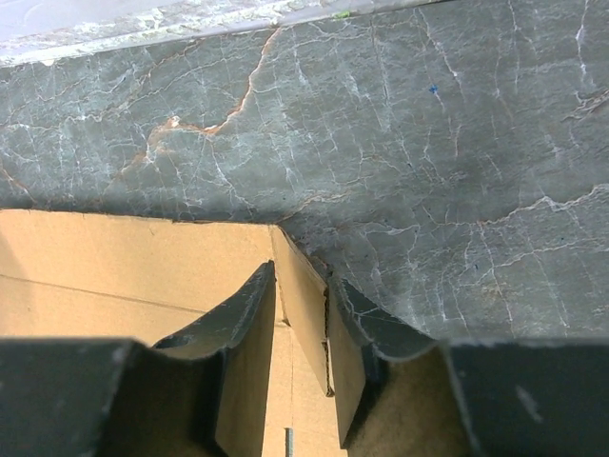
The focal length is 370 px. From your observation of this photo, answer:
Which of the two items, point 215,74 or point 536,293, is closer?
point 536,293

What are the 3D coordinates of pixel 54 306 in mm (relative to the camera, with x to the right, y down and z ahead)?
(-181, 55, 267)

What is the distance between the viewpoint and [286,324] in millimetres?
200

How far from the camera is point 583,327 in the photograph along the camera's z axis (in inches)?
5.85

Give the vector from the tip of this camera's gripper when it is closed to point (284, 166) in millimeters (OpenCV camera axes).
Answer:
(-8, -49, 38)

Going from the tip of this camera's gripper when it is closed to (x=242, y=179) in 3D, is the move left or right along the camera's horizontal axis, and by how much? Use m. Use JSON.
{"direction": "left", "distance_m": 0.031}

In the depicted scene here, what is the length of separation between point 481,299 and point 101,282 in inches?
8.90

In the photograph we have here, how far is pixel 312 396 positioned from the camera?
0.200 m

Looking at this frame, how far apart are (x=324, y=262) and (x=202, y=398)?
13.6 centimetres

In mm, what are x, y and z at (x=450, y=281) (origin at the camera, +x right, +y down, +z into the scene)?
(65, 23, 165)

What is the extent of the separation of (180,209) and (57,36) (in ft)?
0.397

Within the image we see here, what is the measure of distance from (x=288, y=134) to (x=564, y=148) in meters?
0.118

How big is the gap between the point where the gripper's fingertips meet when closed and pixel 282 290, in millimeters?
51

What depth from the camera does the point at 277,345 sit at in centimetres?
20.2

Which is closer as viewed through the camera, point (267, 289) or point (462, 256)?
point (267, 289)

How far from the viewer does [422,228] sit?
16.7 cm

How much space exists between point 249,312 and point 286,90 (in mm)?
125

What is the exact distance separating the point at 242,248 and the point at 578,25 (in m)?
0.170

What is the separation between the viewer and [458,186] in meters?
0.159

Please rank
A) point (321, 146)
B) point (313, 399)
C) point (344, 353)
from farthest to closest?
point (313, 399), point (321, 146), point (344, 353)

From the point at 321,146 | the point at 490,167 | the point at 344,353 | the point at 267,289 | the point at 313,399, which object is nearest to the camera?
the point at 344,353

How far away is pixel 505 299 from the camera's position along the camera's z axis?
0.158 metres

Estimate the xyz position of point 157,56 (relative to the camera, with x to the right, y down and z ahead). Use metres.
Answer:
(-0.082, -0.097, 0.207)

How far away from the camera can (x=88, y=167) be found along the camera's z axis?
238 millimetres

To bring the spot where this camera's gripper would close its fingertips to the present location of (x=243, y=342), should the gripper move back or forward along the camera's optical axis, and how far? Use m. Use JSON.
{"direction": "back", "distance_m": 0.076}

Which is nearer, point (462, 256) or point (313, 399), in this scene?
point (462, 256)

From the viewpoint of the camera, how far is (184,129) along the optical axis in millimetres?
207
